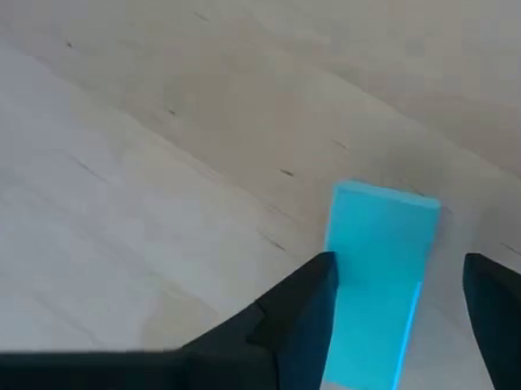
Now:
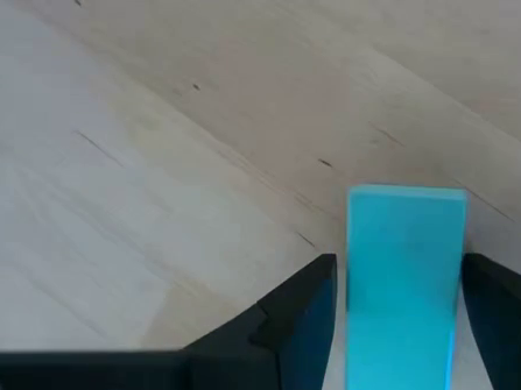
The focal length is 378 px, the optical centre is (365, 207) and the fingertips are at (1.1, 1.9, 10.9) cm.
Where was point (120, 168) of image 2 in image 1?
[110, 188]
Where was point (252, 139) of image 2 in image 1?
[226, 157]
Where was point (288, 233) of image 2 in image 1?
[261, 240]
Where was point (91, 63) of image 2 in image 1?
[84, 99]
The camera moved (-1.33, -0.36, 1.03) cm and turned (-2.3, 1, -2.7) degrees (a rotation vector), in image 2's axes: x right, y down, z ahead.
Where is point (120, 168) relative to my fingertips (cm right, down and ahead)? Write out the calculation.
Match in image 1: (110, 188)
Lens distortion: small
Without the rotation = (110, 188) rotated by (2.3, -1, 2.7) degrees = (101, 160)
Shift in x = 101 - 120 = -19 px
Pixels from centre = 101 - 365 = -264 px
Depth = (focal length · move right - pixels from centre · move ahead) / shift = (378 · (-1.33) - (-264) · 1.03) / (-19) = (-502.74 - (-271.92)) / (-19) = -230.82 / (-19) = 12.1 cm
Right of the camera = (x - centre x) · depth / focal length = (120 - 365) · 12.1 / 378 = -7.8 cm
Down from the camera = (y - centre y) · depth / focal length = (168 - 207) · 12.1 / 378 = -1.2 cm
From the fingertips = (right, down, depth) - fingertips = (-7.8, -1.2, 12.1) - (1.1, 1.9, 10.9) = (-8.9, -3.1, 1.2) cm
Would the fingertips close on that exact spot? no
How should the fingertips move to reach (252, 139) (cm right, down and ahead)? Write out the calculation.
Match in image 1: (226, 157)
Lens distortion: small
Without the rotation = (226, 157) rotated by (2.3, -1, 2.7) degrees = (220, 134)
Shift in x = 220 - 252 = -32 px
Pixels from centre = 220 - 365 = -145 px
Depth = (focal length · move right - pixels from centre · move ahead) / shift = (378 · (-1.33) - (-145) · 1.03) / (-32) = (-502.74 - (-149.35)) / (-32) = -353.39 / (-32) = 11.0 cm
Right of the camera = (x - centre x) · depth / focal length = (252 - 365) · 11.0 / 378 = -3.3 cm
Down from the camera = (y - centre y) · depth / focal length = (139 - 207) · 11.0 / 378 = -2.0 cm
From the fingertips = (right, down, depth) - fingertips = (-3.3, -2.0, 11.0) - (1.1, 1.9, 10.9) = (-4.4, -3.9, 0.1) cm
Would the fingertips close on that exact spot? no
